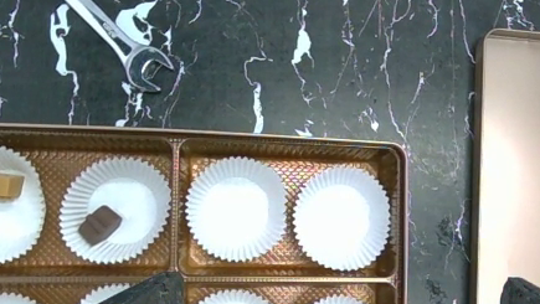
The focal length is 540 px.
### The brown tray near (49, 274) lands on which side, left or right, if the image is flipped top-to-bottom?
Left.

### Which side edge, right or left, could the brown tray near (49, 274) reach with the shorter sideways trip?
Left.

